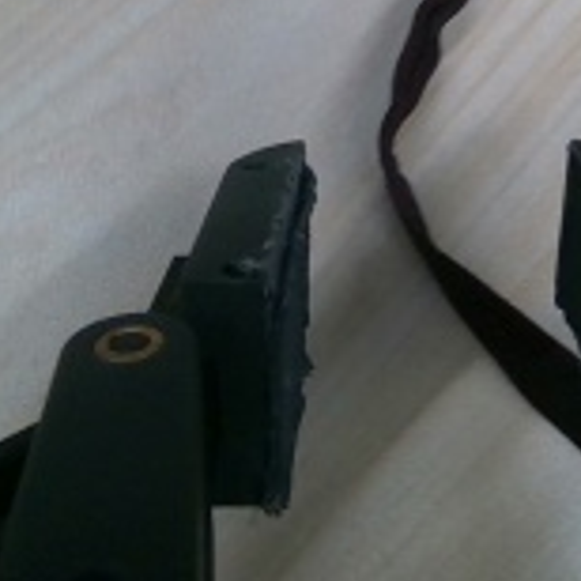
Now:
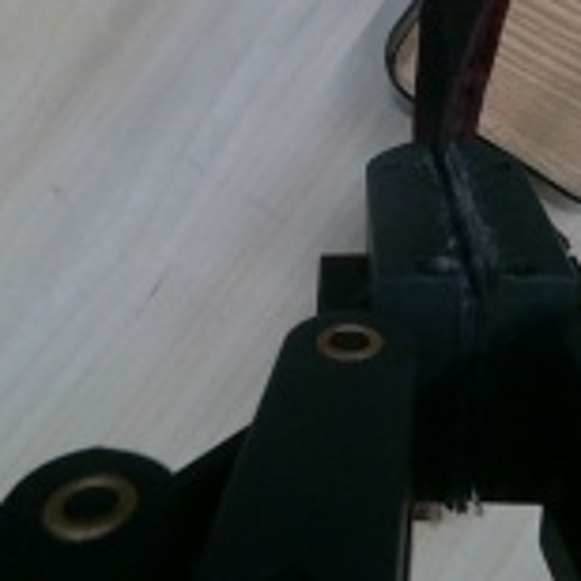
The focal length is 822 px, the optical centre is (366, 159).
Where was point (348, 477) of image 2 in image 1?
on the gripper
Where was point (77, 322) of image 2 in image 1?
out of view
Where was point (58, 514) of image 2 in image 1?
on the gripper
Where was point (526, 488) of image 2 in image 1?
on the gripper
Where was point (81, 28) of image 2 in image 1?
out of view
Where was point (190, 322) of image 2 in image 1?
out of view
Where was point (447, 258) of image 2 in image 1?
on the gripper
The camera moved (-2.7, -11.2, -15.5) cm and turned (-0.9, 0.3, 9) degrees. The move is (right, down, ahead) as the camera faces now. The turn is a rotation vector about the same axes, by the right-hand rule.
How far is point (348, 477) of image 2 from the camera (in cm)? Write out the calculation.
Same point in image 1: it moves with the camera, so can't triangulate
Estimated depth ≈ 5.8 cm
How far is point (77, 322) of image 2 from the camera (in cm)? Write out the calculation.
Same point in image 1: out of view, so can't triangulate
Estimated depth ≈ 29.4 cm
